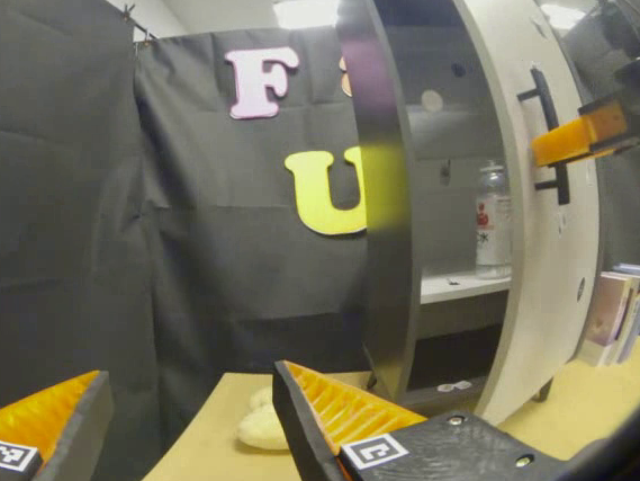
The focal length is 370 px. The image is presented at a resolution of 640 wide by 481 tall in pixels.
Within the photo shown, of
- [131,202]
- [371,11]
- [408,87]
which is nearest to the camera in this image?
[371,11]

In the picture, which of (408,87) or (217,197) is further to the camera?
(217,197)

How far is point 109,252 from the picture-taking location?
0.983 metres

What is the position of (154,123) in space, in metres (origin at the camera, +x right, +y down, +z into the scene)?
(-0.612, -0.506, 1.190)

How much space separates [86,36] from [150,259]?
972 millimetres

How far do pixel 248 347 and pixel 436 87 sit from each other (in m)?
1.060

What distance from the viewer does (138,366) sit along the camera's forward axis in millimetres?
1064

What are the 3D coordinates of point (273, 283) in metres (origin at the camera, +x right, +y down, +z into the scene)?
(-0.151, 0.166, 1.225)

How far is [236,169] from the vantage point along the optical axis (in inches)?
49.94

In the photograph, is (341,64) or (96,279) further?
(341,64)

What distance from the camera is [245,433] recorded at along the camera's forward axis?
0.601 meters

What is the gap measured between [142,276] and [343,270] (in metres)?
0.703

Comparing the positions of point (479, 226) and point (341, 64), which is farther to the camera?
point (341, 64)

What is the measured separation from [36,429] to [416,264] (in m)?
0.492

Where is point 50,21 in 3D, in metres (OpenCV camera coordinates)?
(-0.766, -0.762, 0.668)

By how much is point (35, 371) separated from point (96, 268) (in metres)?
0.406

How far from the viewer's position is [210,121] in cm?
126.7

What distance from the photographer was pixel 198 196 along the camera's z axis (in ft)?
4.019

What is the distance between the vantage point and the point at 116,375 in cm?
94.3

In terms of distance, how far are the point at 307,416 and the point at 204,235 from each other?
1.171 metres

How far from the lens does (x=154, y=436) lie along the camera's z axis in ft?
3.516

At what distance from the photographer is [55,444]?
71 millimetres

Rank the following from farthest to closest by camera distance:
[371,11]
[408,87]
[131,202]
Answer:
[131,202] → [408,87] → [371,11]
